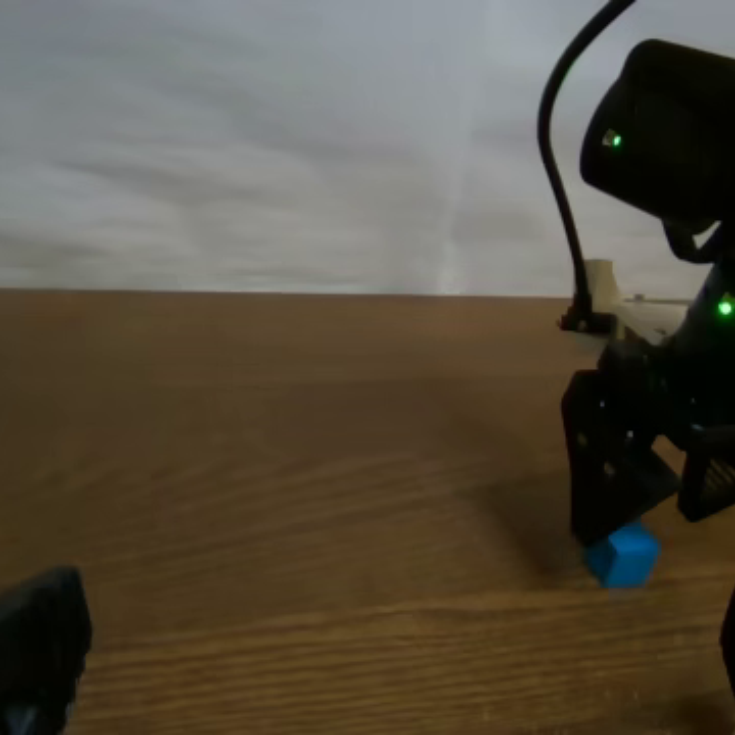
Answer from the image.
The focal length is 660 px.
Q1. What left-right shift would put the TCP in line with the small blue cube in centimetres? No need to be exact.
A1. right: 10 centimetres

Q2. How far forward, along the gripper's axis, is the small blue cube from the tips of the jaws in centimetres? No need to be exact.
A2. 20 centimetres

